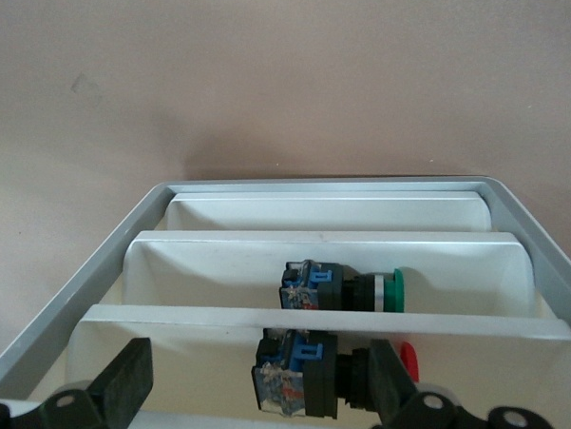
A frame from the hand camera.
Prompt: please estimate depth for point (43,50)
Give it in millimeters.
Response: Around 295 mm.

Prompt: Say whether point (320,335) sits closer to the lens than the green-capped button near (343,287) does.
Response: Yes.

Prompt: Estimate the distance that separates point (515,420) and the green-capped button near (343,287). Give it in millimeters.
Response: Around 138 mm.

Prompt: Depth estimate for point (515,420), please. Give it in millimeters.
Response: Around 94 mm.

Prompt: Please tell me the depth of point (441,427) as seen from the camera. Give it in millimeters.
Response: Around 93 mm.

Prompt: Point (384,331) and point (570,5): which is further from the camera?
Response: Point (570,5).

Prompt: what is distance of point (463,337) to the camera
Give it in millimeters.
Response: Around 170 mm.

